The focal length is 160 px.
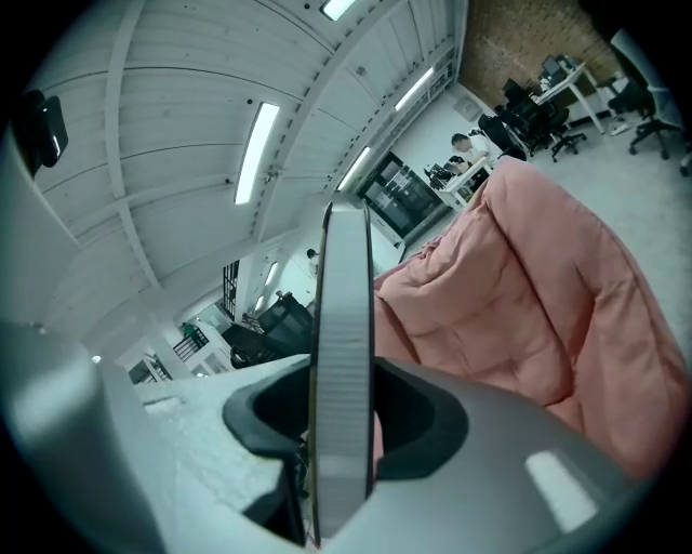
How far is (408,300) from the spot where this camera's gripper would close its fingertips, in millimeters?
358

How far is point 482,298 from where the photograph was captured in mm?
314

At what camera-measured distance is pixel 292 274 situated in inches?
188.59

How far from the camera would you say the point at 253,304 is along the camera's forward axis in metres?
4.925

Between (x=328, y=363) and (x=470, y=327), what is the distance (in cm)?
41.8

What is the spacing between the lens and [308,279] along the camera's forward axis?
463.8cm

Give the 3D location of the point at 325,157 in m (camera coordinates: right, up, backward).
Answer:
(-0.472, 2.567, -2.982)

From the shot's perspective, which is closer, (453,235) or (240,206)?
(453,235)

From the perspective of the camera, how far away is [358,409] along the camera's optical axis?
0.227ft

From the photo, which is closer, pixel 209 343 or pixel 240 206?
pixel 240 206

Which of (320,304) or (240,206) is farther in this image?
(240,206)

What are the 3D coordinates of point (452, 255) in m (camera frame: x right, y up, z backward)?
(0.245, 0.054, -0.345)

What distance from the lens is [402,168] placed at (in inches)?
169.85

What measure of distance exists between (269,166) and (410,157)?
401.3 cm

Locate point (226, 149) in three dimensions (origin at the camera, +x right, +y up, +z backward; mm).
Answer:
(-1431, 1517, -1356)

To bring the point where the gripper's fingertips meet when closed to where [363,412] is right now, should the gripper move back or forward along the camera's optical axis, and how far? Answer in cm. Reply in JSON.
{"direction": "back", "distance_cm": 3.8}

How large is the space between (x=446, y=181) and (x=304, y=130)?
2.549 m

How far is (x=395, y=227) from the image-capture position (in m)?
5.300

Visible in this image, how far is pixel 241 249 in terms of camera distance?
2.986 meters

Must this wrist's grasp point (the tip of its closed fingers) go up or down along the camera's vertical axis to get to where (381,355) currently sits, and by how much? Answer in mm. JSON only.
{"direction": "down", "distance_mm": 162}

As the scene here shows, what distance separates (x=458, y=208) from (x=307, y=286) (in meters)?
4.304

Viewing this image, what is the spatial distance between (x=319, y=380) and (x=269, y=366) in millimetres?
27

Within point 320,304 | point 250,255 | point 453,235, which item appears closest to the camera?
point 320,304

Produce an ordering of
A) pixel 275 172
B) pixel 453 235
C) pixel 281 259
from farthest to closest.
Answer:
pixel 281 259
pixel 275 172
pixel 453 235

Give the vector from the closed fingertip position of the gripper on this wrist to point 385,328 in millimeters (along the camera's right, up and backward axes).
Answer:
(116, -93, -358)

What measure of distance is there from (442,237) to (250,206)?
10.270ft

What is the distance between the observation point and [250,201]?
7.972 feet
